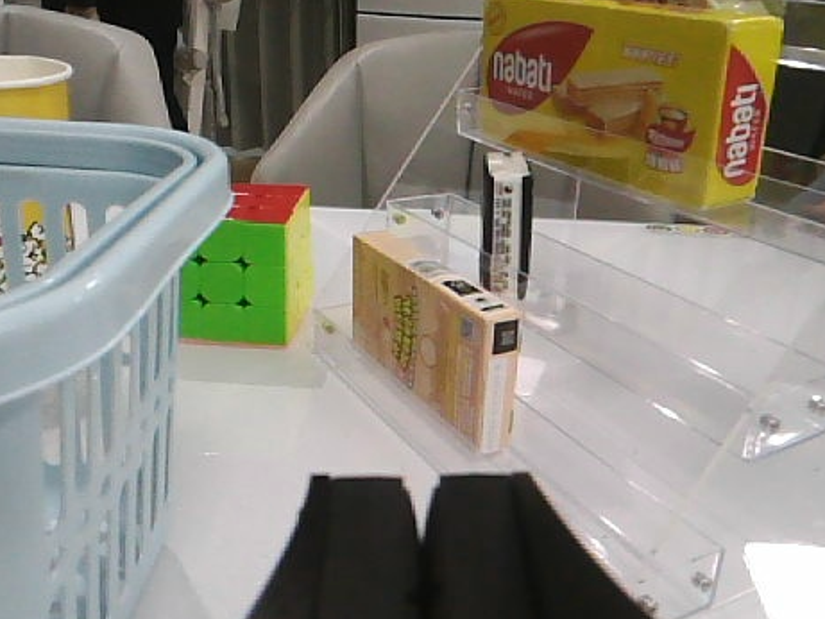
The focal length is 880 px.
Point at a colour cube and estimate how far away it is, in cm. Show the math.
Pixel: (247, 267)
Opposite edges: (245, 344), (252, 184)
Size in pixels = √((252 − 245)² + (344 − 184)²) = 160 px
Physical size ≈ 11.5 cm
Depth = focal length × physical size ÷ size in pixels = 880 × 11.5 ÷ 160 = 63.2 cm
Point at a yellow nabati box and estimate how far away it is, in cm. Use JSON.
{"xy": [627, 83], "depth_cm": 46.0}
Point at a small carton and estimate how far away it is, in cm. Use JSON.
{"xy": [435, 333], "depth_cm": 49.7}
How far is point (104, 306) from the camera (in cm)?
22.4
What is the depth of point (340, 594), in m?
0.09
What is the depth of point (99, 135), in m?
0.37
